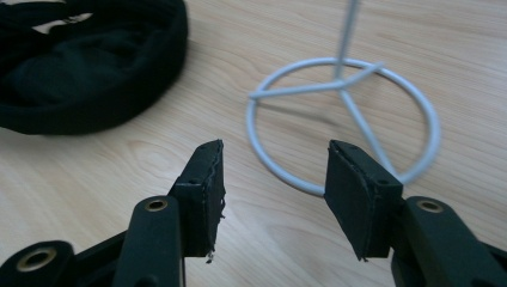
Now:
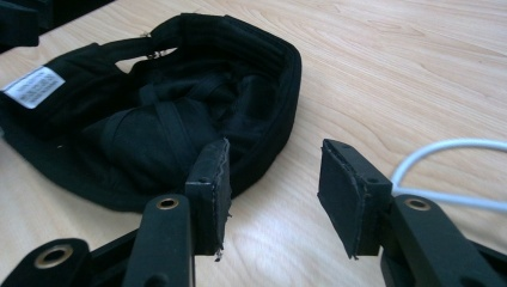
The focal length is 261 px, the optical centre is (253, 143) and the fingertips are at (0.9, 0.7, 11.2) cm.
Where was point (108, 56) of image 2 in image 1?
[17, 15]
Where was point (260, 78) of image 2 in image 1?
[162, 31]
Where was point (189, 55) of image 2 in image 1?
[104, 19]
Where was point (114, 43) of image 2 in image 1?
[23, 4]
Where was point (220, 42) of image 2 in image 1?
[125, 3]
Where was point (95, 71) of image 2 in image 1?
[5, 27]
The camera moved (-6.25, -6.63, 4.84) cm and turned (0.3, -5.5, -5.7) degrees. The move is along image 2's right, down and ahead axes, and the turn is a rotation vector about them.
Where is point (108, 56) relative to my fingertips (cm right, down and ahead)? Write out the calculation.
Match in image 1: (17, 15)
Lens distortion: small
Without the rotation = (17, 15) rotated by (-0.3, 5.5, 5.7) degrees = (72, 6)
Parallax in y = 6 − 56 = -50 px
Pixels from centre = 6 − 143 = -137 px
Depth = (focal length × move down − pixels from centre × move ahead) ÷ parallax = (261 × (-6.63) − (-137) × 4.84) ÷ (-50) = (-1730.43 − (-663.08)) ÷ (-50) = -1067.35 ÷ (-50) = 21.3 cm
Right of the camera = (x − centre x) × depth ÷ focal length = (108 − 253) × 21.3 ÷ 261 = -11.8 cm
Down from the camera = (y − centre y) × depth ÷ focal length = (56 − 143) × 21.3 ÷ 261 = -7.1 cm
From the fingertips = (right, down, depth) − fingertips = (-11.8, -7.1, 21.3) − (0.9, 0.7, 11.2) = (-12.7, -7.8, 10.1) cm
Between the fingers? no
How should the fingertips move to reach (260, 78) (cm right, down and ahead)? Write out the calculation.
Match in image 1: (162, 31)
Lens distortion: small
Without the rotation = (162, 31) rotated by (-0.3, 5.5, 5.7) degrees = (200, 28)
Parallax in x = 200 − 260 = -60 px
Pixels from centre = 200 − 253 = -53 px
Depth = (focal length × move right − pixels from centre × move ahead) ÷ parallax = (261 × (-6.25) − (-53) × 4.84) ÷ (-60) = (-1631.25 − (-256.52)) ÷ (-60) = -1374.73 ÷ (-60) = 22.9 cm
Right of the camera = (x − centre x) × depth ÷ focal length = (260 − 253) × 22.9 ÷ 261 = 0.6 cm
Down from the camera = (y − centre y) × depth ÷ focal length = (78 − 143) × 22.9 ÷ 261 = -5.7 cm
From the fingertips = (right, down, depth) − fingertips = (0.6, -5.7, 22.9) − (0.9, 0.7, 11.2) = (-0.3, -6.4, 11.7) cm
Between the fingers? no
